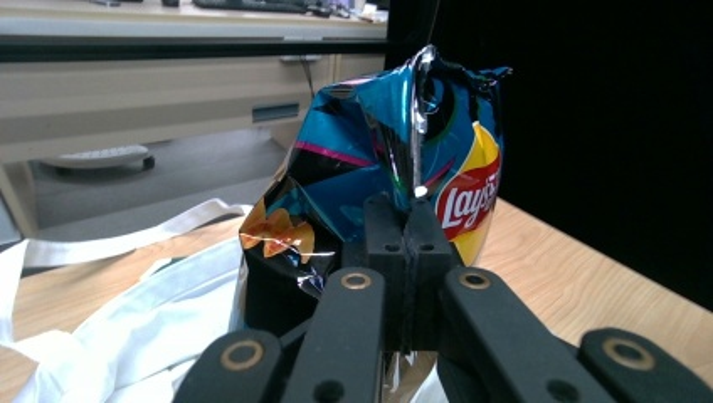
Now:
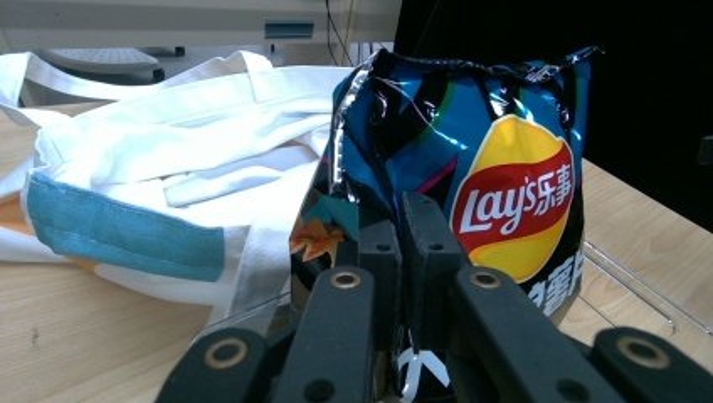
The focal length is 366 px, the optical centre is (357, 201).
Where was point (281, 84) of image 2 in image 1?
hidden
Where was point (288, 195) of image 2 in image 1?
hidden
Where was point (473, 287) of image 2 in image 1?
on the gripper
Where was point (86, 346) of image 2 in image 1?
out of view
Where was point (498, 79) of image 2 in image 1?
moved
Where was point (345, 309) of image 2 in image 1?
on the gripper
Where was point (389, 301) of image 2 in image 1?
on the gripper
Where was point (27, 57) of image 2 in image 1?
[25, 248]
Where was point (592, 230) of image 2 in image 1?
hidden
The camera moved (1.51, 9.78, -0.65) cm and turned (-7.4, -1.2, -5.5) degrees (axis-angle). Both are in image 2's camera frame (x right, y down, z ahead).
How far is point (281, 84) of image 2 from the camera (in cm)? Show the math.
Same point in image 1: hidden, so can't triangulate
Depth ≈ 36.1 cm
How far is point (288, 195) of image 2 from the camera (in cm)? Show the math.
Same point in image 1: hidden, so can't triangulate
Depth ≈ 34.1 cm
